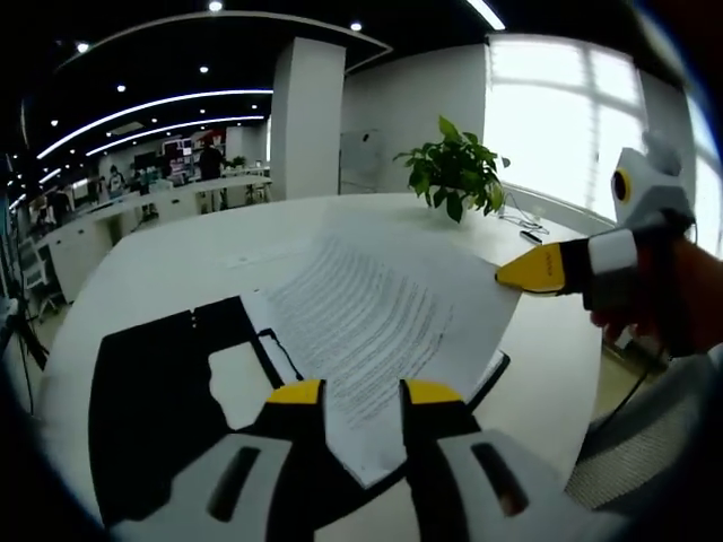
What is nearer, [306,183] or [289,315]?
[289,315]

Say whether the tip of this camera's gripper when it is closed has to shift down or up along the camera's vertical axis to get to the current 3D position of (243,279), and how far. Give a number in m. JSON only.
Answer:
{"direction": "up", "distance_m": 0.044}

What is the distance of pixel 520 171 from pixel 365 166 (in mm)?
2116

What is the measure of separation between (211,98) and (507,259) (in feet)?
20.940

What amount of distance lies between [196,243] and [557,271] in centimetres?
71.0

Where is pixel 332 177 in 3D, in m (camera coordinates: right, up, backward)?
(-0.411, 1.219, -2.929)

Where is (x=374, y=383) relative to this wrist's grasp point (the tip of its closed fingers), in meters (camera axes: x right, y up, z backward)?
(0.006, -0.046, -0.087)

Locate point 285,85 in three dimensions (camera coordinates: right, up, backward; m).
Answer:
(-0.945, 2.228, -2.087)

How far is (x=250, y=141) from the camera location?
216.43 inches

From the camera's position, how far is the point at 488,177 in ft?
2.261

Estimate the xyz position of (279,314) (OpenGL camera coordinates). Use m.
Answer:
(-0.107, -0.055, -0.286)

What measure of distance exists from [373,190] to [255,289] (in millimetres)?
3285

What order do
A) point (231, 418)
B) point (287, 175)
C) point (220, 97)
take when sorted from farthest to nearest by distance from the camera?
point (220, 97) > point (287, 175) > point (231, 418)

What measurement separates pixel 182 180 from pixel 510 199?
433.1 centimetres

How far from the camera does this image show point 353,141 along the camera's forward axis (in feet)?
10.580

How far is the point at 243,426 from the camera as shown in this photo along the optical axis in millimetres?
151

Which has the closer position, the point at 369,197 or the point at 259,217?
the point at 259,217

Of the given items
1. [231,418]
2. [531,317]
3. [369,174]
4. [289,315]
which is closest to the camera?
[231,418]

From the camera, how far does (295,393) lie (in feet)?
0.298

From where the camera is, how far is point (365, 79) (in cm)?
295.1

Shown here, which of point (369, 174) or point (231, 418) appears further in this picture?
point (369, 174)

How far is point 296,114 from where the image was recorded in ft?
7.327

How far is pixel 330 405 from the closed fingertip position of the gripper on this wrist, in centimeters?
9.2

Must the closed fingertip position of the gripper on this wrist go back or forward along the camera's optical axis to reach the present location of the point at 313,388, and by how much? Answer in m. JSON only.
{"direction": "back", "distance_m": 0.021}

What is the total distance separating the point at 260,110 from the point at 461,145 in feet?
22.416

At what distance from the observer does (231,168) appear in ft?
13.955

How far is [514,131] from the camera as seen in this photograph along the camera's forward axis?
66.51 inches
